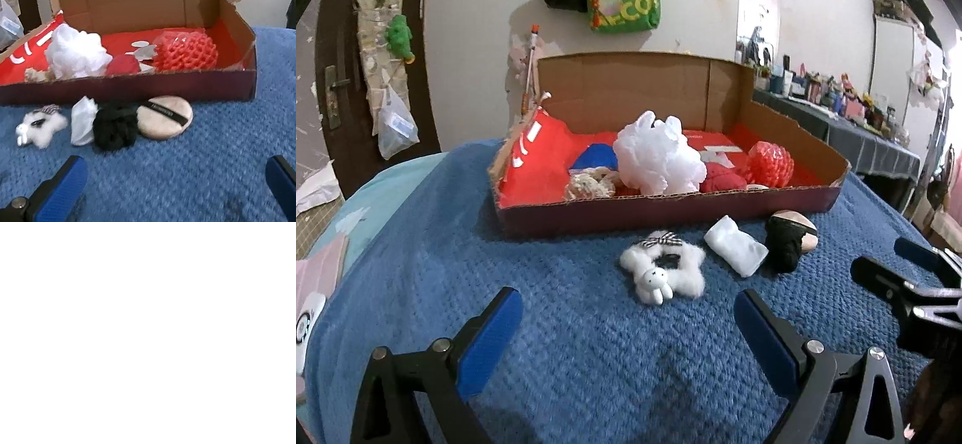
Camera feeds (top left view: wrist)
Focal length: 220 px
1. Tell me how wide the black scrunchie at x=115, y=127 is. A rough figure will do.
38 mm
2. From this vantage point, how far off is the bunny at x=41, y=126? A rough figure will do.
197 mm
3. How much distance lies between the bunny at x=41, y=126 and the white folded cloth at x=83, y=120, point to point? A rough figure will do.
56 mm
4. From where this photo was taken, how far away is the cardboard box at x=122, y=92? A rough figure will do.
220 mm
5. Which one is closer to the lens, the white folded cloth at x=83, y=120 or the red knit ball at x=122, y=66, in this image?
the white folded cloth
